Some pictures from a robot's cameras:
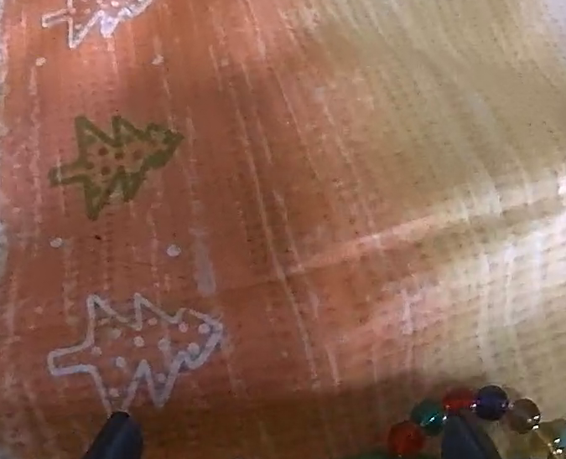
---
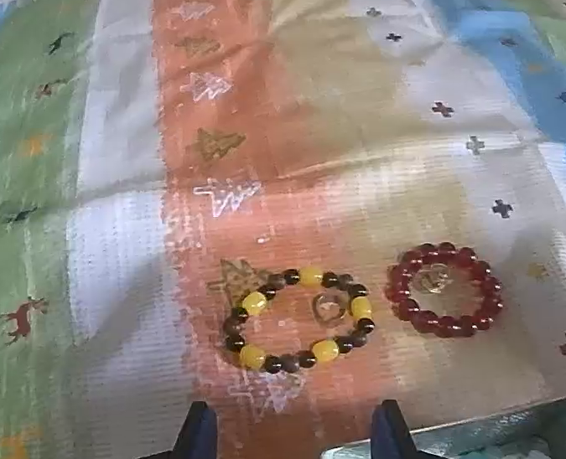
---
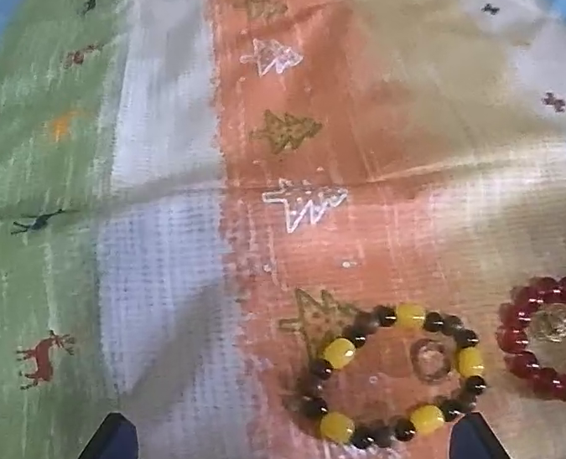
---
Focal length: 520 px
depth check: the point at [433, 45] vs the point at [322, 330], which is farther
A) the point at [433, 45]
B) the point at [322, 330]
A) the point at [433, 45]
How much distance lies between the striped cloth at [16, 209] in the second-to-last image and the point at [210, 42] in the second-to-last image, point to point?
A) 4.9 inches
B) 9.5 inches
B) 9.5 inches
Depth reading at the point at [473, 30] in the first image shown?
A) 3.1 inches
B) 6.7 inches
B) 6.7 inches
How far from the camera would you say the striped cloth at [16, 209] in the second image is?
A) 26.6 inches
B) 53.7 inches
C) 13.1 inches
C) 13.1 inches
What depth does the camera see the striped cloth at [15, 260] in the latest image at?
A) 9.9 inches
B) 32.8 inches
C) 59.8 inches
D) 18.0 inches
A) 9.9 inches
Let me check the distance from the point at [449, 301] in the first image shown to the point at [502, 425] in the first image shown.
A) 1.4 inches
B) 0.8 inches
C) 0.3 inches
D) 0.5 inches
A) 1.4 inches
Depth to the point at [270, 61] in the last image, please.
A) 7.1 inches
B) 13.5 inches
B) 13.5 inches
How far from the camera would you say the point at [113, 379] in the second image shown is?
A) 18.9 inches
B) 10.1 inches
B) 10.1 inches
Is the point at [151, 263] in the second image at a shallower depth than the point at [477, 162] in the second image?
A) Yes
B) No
A) Yes
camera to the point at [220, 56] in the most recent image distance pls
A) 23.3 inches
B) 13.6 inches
B) 13.6 inches
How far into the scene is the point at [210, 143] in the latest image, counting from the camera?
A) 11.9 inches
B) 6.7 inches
A) 11.9 inches
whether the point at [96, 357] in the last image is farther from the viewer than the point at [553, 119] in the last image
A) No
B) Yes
A) No
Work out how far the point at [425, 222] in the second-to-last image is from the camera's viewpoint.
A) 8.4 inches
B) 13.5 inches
B) 13.5 inches
